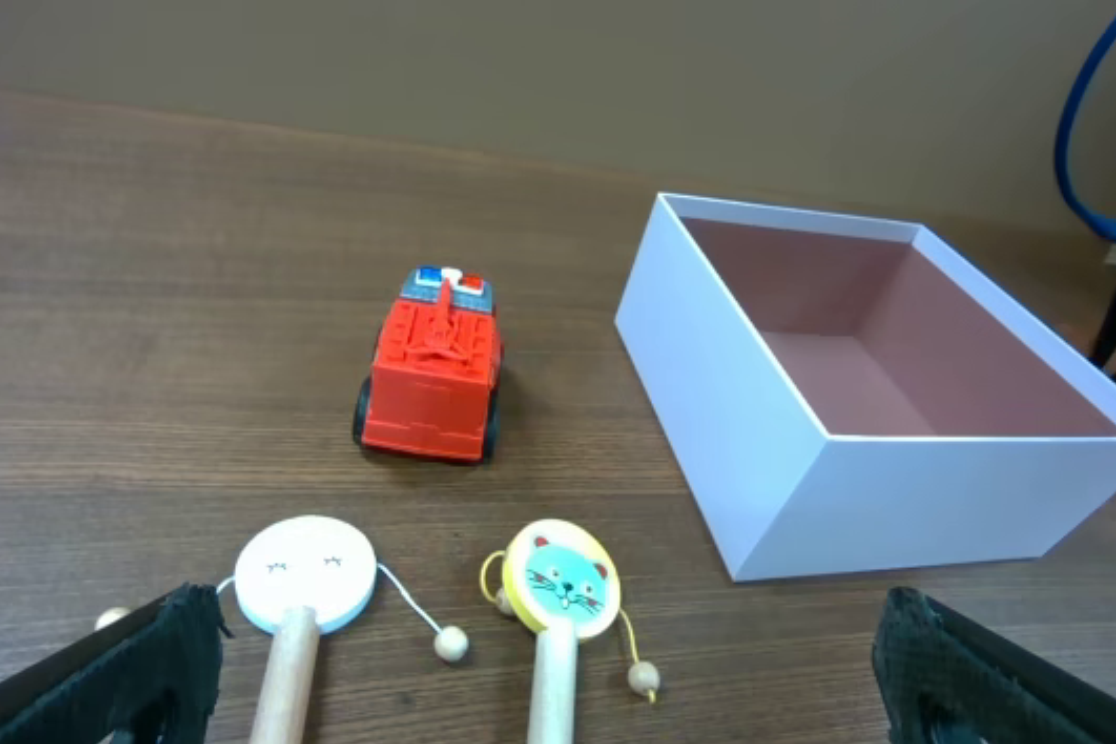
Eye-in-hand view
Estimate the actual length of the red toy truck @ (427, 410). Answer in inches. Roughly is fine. 3 inches.
